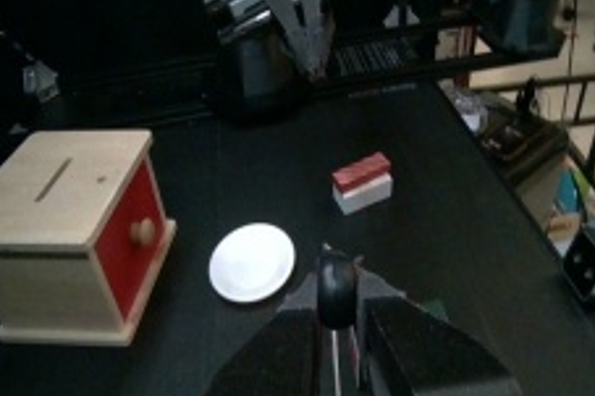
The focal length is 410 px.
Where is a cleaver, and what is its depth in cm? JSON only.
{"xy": [334, 300], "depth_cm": 12.3}
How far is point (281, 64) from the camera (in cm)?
67.2
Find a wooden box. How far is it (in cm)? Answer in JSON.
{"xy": [72, 237], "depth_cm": 35.3}
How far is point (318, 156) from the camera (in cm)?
61.3
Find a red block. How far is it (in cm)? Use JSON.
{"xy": [363, 179], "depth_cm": 52.5}
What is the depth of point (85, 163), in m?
0.421
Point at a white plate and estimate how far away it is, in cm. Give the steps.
Position in the image: (250, 263)
Edges: (211, 263), (294, 263)
Apparent size = 294 − 211 = 83 px
True size ≈ 9.8 cm
Depth = focal length × true size / apparent size = 410 × 9.8 / 83 = 48.4 cm
